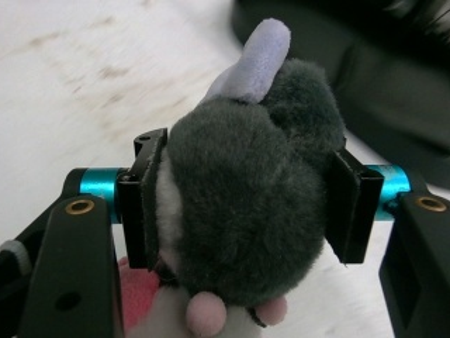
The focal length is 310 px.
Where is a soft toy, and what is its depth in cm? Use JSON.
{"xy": [252, 145], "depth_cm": 8.7}
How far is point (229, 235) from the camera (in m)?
0.087
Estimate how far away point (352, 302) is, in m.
0.169
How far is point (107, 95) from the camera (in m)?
0.233
